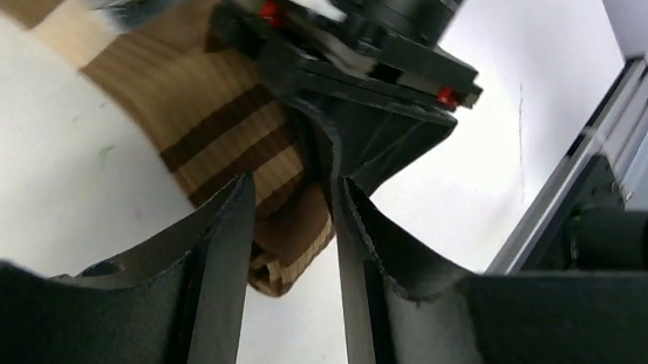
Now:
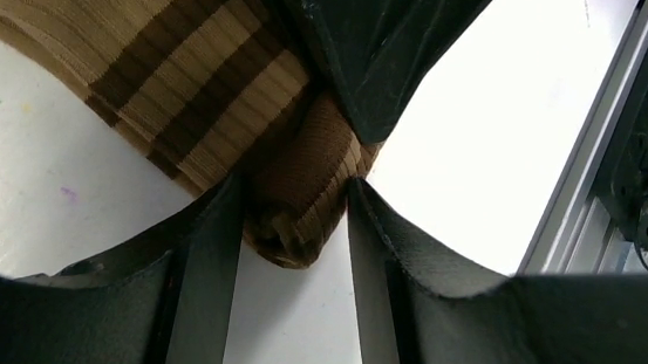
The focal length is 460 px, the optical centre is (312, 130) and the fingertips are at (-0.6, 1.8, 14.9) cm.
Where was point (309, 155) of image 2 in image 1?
[299, 224]
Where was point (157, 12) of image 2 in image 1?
[215, 109]
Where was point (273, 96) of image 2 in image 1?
[278, 174]
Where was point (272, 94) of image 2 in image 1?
[278, 173]
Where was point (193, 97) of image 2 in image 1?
[227, 166]
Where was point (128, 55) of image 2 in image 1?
[193, 133]
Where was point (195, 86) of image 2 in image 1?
[229, 159]
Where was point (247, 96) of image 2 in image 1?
[262, 171]
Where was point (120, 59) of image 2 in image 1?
[188, 134]
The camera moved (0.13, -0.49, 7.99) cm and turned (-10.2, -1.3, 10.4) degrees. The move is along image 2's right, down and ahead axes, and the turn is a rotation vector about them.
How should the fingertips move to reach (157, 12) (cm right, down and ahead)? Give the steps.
Match in image 1: (215, 109)
Lens distortion: small
With the camera's turn undone = (215, 109) rotated by (10.2, 1.3, -10.4) degrees = (214, 44)
Parallax in x = 214 − 157 = 57 px
Pixels from centre = 214 − 312 = -98 px
Depth = (focal length × move right − pixels from centre × move ahead) / parallax = (460 × 0.13 − (-98) × 7.99) / 57 = (59.8 − (-783.02)) / 57 = 842.82 / 57 = 14.8 cm
Right of the camera = (x − centre x) × depth / focal length = (157 − 312) × 14.8 / 460 = -5.0 cm
Down from the camera = (y − centre y) × depth / focal length = (12 − 130) × 14.8 / 460 = -3.8 cm
From the fingertips = (right, down, depth) − fingertips = (-5.0, -3.8, 14.8) − (-0.6, 1.8, 14.9) = (-4.4, -5.6, -0.1) cm
Between the fingers? no
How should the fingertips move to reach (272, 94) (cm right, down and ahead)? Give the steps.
Match in image 1: (278, 173)
Lens distortion: small, but there's too little parallax to triangulate reliably
Depth by eye ≈ 15.8 cm
Right of the camera = (x − centre x) × depth / focal length = (272 − 312) × 15.8 / 460 = -1.4 cm
Down from the camera = (y − centre y) × depth / focal length = (94 − 130) × 15.8 / 460 = -1.2 cm
From the fingertips = (right, down, depth) − fingertips = (-1.4, -1.2, 15.8) − (-0.6, 1.8, 14.9) = (-0.8, -3.0, 0.9) cm
Between the fingers? no
